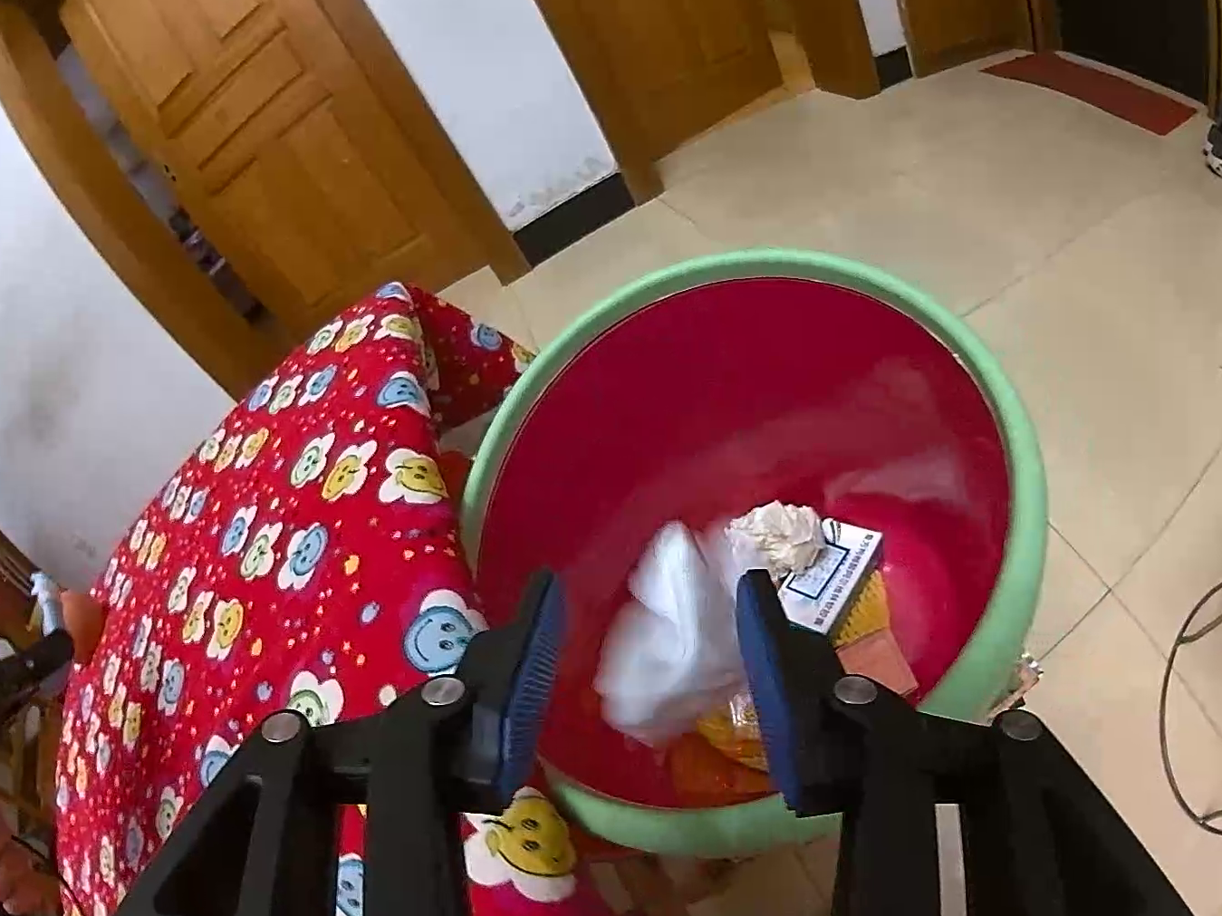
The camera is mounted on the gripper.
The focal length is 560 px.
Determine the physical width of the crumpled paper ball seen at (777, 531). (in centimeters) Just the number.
5.6
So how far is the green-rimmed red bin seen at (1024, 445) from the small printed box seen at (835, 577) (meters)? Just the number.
0.241
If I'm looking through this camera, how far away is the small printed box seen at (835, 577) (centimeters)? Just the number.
36.4
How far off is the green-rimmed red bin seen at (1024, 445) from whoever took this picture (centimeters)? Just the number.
14.2
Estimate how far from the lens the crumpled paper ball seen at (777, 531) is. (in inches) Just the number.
14.4
